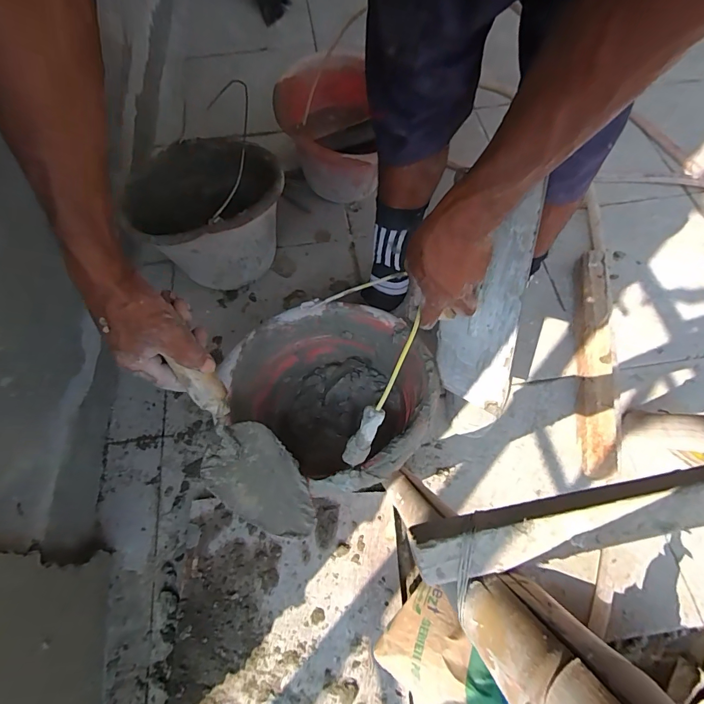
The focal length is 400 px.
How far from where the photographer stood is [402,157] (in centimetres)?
56.1

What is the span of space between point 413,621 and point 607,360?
511 millimetres

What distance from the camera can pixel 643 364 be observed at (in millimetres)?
739

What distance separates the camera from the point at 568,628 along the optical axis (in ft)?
0.561

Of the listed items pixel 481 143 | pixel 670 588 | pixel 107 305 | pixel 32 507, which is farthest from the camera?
pixel 481 143

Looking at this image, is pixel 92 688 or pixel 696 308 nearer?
pixel 92 688

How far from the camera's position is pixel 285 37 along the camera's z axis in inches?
48.96

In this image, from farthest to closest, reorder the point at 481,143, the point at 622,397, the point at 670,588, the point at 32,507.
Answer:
the point at 481,143, the point at 622,397, the point at 670,588, the point at 32,507

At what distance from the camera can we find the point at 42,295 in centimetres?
59.3

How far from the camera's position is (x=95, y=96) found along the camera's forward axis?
0.285 m

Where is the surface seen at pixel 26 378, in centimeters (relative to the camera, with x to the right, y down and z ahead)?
(-44.9, 3.6, 55.3)

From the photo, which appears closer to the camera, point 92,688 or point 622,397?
point 92,688

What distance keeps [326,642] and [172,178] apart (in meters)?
0.825

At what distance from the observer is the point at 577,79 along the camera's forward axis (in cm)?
25.8

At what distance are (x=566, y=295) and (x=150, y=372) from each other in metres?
0.767

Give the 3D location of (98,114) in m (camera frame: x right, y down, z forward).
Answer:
(-0.185, -0.172, 0.291)

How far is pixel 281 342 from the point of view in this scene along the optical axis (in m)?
0.620

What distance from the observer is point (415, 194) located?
0.602 m

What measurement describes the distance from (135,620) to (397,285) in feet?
2.227

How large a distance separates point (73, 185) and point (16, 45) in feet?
0.270

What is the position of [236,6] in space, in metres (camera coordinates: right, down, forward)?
(-0.366, -1.090, 1.264)

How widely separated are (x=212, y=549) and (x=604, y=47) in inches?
28.17

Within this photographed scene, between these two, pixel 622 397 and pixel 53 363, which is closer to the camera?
pixel 53 363
